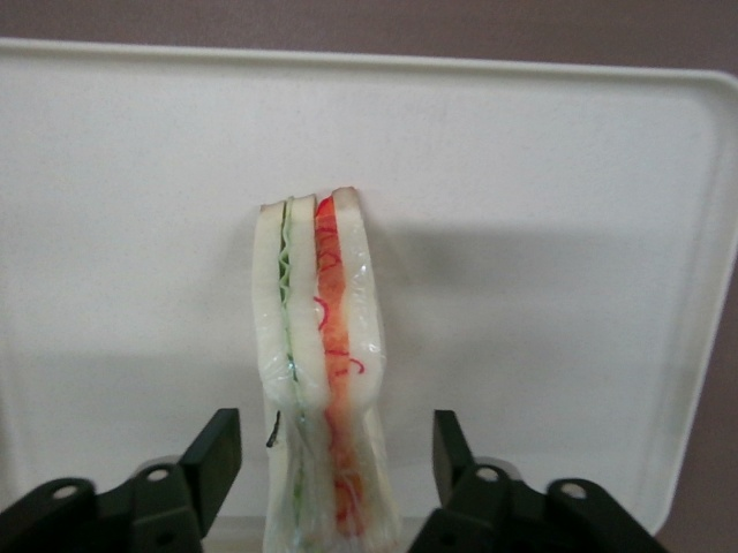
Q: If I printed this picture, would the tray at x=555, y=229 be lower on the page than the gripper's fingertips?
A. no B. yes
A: A. no
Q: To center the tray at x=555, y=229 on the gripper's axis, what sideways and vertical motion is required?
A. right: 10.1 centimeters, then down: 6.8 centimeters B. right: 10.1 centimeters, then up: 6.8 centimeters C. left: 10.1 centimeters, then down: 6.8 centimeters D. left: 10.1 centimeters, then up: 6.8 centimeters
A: B. right: 10.1 centimeters, then up: 6.8 centimeters
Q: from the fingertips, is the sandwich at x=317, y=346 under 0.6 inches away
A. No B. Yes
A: A. No
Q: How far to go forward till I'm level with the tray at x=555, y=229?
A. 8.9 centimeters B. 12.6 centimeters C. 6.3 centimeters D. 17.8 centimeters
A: C. 6.3 centimeters
